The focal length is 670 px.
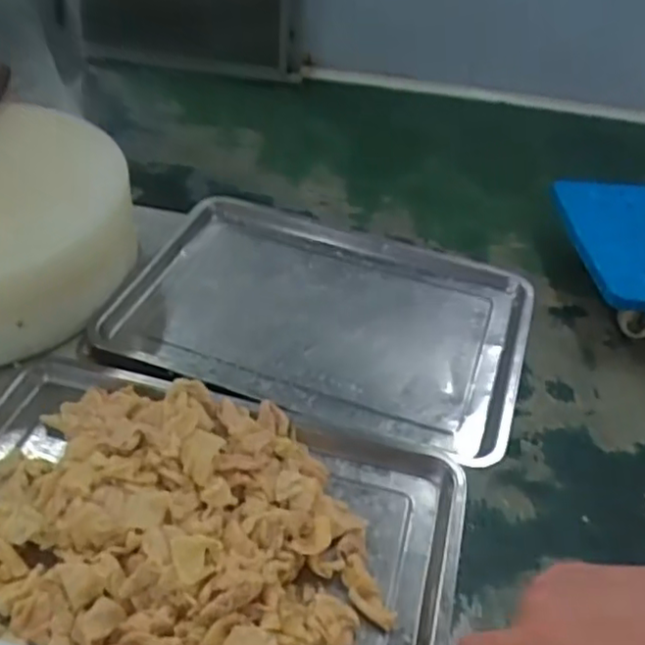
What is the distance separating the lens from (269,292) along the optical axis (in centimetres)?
89.8

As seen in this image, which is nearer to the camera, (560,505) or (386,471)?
(386,471)

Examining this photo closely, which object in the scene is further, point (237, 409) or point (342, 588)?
point (237, 409)

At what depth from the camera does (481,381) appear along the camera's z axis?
81.1cm

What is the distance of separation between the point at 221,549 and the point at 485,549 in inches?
44.77

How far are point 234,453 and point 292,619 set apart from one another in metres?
0.163

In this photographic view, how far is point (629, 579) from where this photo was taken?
1.124ft

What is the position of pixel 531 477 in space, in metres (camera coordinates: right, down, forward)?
(0.567, 0.421, 1.804)

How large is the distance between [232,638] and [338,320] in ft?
1.404

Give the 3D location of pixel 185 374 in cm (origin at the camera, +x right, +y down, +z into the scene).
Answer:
(-15.2, 5.8, 74.2)

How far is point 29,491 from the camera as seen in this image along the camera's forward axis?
0.629 meters

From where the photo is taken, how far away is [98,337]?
2.577ft

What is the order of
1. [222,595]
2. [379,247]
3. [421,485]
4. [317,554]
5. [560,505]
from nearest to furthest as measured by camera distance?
[222,595], [317,554], [421,485], [379,247], [560,505]

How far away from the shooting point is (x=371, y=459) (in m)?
0.681

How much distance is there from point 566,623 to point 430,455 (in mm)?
353

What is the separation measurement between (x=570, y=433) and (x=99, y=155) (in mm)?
1566

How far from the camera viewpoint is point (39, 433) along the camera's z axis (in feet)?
2.272

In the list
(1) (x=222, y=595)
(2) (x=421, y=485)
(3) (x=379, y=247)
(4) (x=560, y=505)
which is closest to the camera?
(1) (x=222, y=595)

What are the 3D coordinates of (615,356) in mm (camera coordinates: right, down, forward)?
(1008, 117, 2295)

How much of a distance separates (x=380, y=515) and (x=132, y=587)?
23.4cm

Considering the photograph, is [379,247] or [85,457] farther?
[379,247]

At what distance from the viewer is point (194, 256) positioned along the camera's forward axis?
939 millimetres

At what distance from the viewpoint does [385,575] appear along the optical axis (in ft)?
1.953
